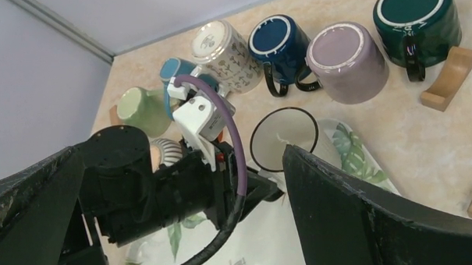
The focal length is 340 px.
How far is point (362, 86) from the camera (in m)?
0.45
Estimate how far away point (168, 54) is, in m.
0.84
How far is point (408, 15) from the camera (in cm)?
39.7
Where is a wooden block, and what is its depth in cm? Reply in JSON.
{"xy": [438, 96], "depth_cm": 39.7}
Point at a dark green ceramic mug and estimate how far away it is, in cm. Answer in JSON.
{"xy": [415, 12], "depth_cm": 39.4}
